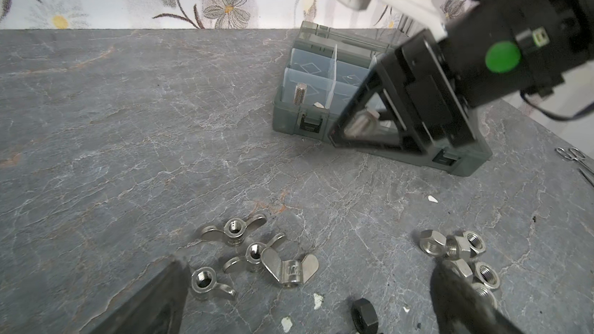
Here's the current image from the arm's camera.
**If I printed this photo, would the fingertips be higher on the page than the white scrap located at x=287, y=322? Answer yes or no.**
Yes.

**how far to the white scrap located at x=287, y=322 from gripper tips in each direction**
Estimate: 2 cm left, 12 cm down and 4 cm forward.

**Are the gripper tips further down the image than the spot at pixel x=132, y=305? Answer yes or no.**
No.

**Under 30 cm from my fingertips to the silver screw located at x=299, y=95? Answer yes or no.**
Yes.

